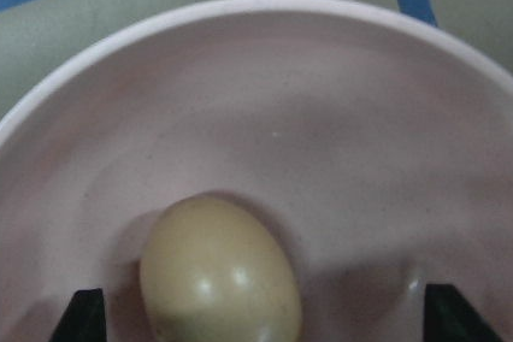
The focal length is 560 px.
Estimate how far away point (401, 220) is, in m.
0.168
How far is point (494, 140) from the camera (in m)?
0.128
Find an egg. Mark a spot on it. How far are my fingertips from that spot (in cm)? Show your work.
Where the fingertips would meet: at (260, 305), depth ≈ 16.0 cm
Egg: at (220, 296), depth ≈ 14.4 cm
Forward = object depth − fingertip depth = 14.4 − 16.0 = -1.6 cm
Right of the fingertips ≈ -1.2 cm
Down from the fingertips ≈ -0.8 cm
Total distance = √(forward² + right² + down²) = √((-1.6)² + (-1.2)² + (-0.8)²) = 2.2 cm
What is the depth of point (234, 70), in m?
0.150
